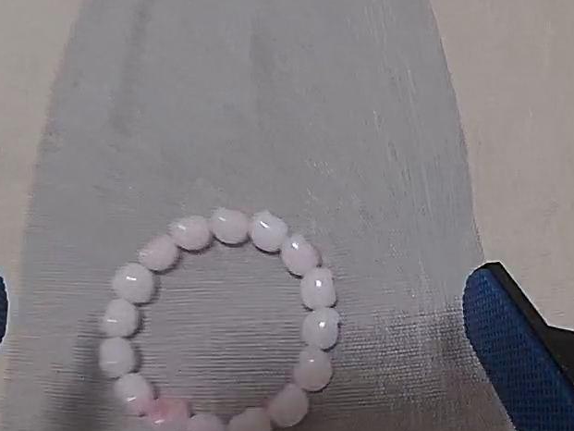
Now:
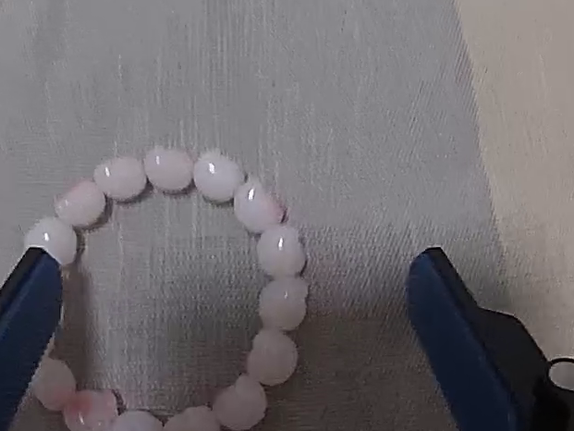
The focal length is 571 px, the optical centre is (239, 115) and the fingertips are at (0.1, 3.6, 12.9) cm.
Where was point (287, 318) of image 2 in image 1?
[323, 340]
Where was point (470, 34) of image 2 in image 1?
[466, 115]
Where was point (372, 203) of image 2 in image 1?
[390, 252]
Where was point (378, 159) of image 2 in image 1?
[394, 218]
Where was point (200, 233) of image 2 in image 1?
[254, 274]
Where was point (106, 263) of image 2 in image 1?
[178, 297]
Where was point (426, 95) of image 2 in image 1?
[433, 166]
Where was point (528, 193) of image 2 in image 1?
[512, 243]
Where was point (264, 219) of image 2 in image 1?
[305, 264]
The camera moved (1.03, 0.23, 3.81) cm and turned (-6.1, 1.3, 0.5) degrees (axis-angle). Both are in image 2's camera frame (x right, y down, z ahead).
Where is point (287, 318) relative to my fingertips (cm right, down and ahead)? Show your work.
Same point in image 1: (323, 340)
Lens distortion: too large to triangulate
Depth ≈ 11.6 cm
Right of the camera ≈ 1.0 cm
Down from the camera ≈ 4.3 cm
Offset = (right, down, depth) − fingertips = (1.0, 4.3, 11.6) − (0.1, 3.6, 12.9) = (0.9, 0.7, -1.3) cm
Would closing now pinch that exact spot? yes
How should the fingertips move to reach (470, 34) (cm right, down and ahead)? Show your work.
Same point in image 1: (466, 115)
Lens distortion: too large to triangulate
Depth ≈ 15.0 cm
Right of the camera ≈ 6.5 cm
Down from the camera ≈ -2.3 cm
Offset = (right, down, depth) − fingertips = (6.5, -2.3, 15.0) − (0.1, 3.6, 12.9) = (6.4, -5.9, 2.1) cm
Would closing now pinch that exact spot? no
